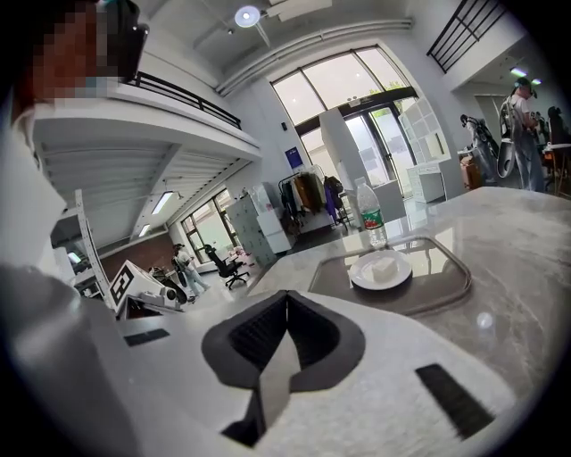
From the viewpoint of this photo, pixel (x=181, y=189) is 309.1cm away.
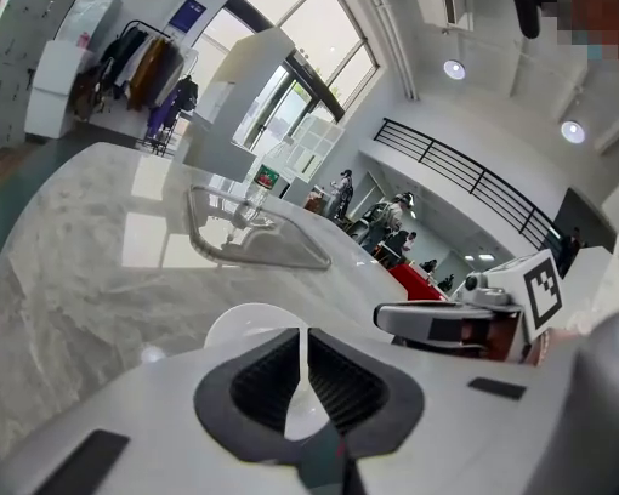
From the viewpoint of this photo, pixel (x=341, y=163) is 469.2cm away.
